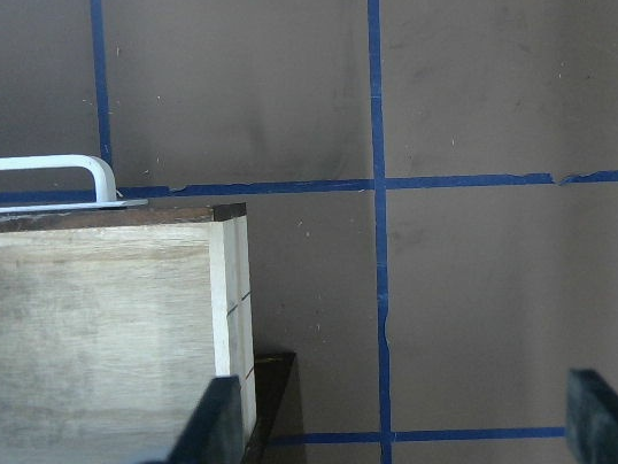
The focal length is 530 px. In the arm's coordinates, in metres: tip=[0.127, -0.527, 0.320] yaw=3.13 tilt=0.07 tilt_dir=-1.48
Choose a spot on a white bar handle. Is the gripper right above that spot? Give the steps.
White bar handle: pixel (101, 171)
Where the gripper would land: (379, 240)
Offset right in the picture ≈ -0.173 m
Offset up in the picture ≈ 0.066 m
Picture right, in the arm's axes = (cos(yaw), sin(yaw)) = (cos(3.13), sin(3.13)) = (-1.000, 0.012)
Picture up, in the arm's axes = (-sin(yaw), cos(yaw)) = (-0.012, -1.000)
Move = offset right × picture right + offset up × picture up = -0.173 × (-1.000, 0.012) + 0.066 × (-0.012, -1.000) = (0.172, -0.068) m
New position = tip + move = (0.127, -0.527) + (0.172, -0.068) = (0.299, -0.595) m
Length of the move = √(0.172² + (-0.068)²) = 0.185 m
Lined up (within 0.02 m)? 0.185 ≥ 0.02, so no
